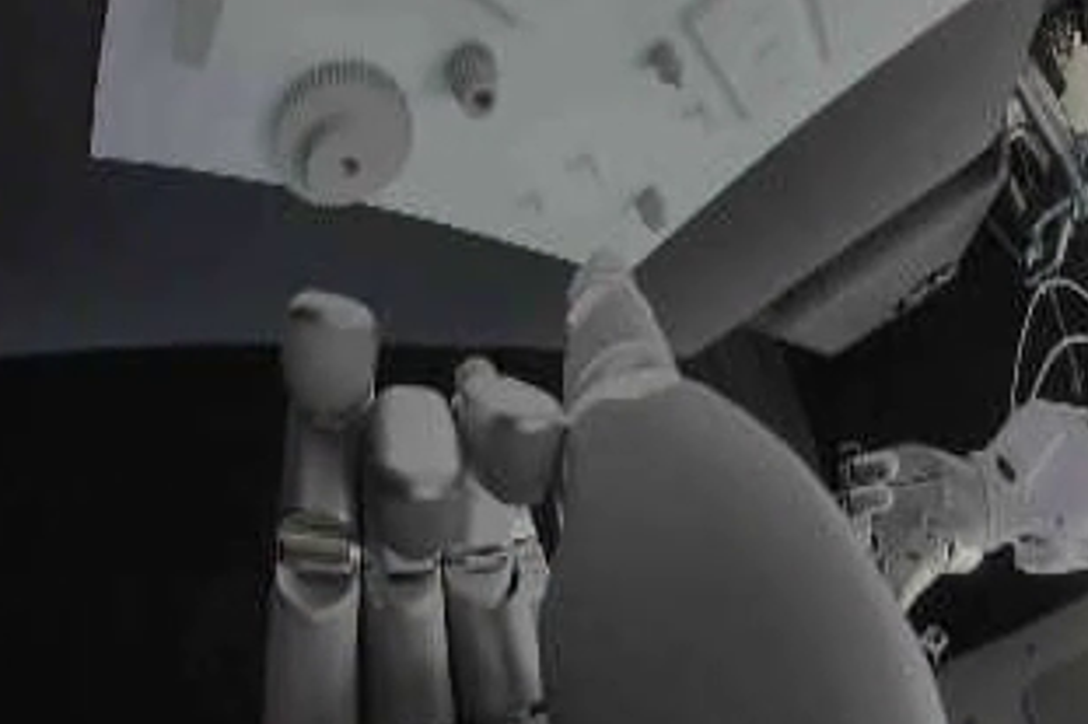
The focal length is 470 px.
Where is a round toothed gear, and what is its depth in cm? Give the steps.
Pixel: (341, 127)
Opposite edges: (342, 61), (342, 204)
Size in pixels = 204 - 61 = 143 px
True size ~ 4.9 cm
Distance = focal length * true size / size in pixels = 470 * 4.9 / 143 = 16.1 cm
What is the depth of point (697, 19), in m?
0.20
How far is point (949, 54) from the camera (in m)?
0.30
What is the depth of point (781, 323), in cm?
100.8
